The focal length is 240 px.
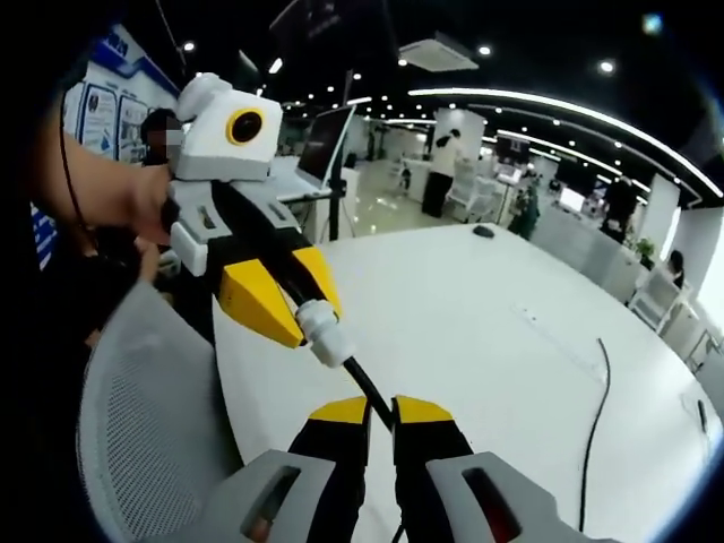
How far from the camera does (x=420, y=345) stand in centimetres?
37.9

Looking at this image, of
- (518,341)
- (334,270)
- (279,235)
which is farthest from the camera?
(334,270)

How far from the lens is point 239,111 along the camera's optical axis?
11.4 centimetres

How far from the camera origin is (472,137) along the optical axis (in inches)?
185.94

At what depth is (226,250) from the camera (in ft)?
0.358

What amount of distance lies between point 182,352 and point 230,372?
0.256ft

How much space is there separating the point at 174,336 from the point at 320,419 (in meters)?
0.303

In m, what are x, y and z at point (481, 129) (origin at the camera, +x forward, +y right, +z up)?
(4.602, 2.684, 3.754)

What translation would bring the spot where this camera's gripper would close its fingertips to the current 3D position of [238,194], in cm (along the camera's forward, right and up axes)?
(1.8, -10.0, 12.4)

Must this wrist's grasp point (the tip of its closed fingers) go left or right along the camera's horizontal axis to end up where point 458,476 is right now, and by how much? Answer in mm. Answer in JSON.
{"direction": "right", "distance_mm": 18}

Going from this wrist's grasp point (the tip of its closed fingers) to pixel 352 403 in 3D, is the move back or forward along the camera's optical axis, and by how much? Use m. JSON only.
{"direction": "back", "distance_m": 0.033}

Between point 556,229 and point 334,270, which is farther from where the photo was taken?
point 556,229

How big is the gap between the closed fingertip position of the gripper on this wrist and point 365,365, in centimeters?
21.9

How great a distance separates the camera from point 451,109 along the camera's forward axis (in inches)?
179.40

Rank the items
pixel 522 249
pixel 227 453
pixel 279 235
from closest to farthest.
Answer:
pixel 279 235, pixel 227 453, pixel 522 249

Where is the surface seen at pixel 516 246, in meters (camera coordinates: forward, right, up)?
(0.870, 0.603, 0.148)

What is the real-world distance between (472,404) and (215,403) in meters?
0.359

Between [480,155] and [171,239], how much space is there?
20.446 feet

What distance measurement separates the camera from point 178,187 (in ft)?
0.358

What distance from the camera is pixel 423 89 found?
4.114 m

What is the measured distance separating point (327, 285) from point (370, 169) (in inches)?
218.54

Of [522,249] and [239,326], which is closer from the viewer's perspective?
[239,326]

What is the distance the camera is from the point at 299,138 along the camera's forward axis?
15.682 feet

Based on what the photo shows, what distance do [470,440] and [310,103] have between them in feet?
21.925

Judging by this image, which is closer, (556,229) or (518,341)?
(518,341)

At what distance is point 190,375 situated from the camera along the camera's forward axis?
236mm

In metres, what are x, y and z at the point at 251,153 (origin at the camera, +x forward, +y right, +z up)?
(0.144, -0.091, 0.096)
